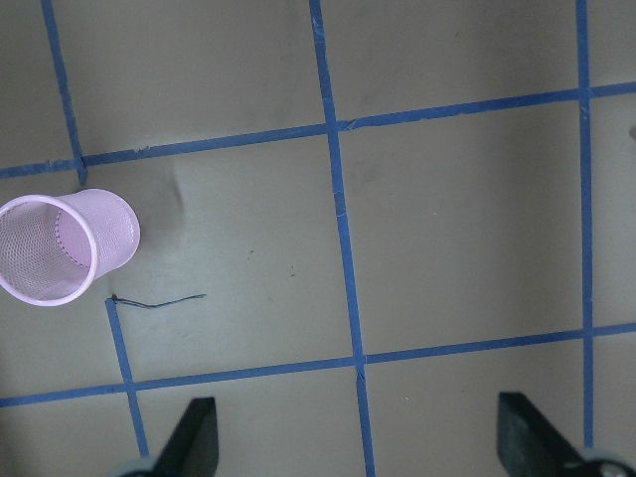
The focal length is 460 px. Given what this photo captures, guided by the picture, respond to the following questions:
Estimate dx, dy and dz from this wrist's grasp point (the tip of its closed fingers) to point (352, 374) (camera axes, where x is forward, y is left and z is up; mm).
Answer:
(329, -22, -86)

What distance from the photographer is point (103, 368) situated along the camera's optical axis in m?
0.49

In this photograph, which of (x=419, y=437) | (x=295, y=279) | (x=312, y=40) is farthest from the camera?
(x=419, y=437)

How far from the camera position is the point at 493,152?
443 mm

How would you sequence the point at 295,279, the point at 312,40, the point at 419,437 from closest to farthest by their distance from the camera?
the point at 312,40 < the point at 295,279 < the point at 419,437

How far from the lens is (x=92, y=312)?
0.48m

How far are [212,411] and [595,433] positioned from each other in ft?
1.70

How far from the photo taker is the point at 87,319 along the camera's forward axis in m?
0.48

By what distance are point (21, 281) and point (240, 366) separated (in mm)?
220

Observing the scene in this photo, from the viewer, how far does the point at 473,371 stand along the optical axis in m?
0.49

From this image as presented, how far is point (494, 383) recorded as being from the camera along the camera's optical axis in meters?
0.49

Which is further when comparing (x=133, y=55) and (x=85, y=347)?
(x=85, y=347)

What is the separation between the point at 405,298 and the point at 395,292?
0.01 m

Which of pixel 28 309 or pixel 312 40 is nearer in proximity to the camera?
pixel 312 40

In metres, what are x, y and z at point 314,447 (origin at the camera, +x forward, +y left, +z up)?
(0.507, 0.006, -0.230)

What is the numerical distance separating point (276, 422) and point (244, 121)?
12.53 inches

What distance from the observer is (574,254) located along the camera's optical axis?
18.18 inches

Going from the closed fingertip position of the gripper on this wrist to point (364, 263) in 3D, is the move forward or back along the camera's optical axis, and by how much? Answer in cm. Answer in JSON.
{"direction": "forward", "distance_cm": 30.6}

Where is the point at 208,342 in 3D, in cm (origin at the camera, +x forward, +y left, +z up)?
(48.4, 11.7, -10.9)

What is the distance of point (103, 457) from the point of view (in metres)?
0.51

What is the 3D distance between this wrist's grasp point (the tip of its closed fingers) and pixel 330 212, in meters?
0.31

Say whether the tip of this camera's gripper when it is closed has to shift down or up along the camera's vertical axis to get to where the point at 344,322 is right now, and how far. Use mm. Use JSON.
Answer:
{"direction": "down", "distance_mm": 29}

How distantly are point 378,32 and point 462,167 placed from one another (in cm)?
14.9

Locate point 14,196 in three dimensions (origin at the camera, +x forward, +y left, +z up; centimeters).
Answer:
(45.4, 30.1, 4.2)

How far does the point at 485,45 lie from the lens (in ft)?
1.39

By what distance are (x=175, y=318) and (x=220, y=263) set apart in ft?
0.25
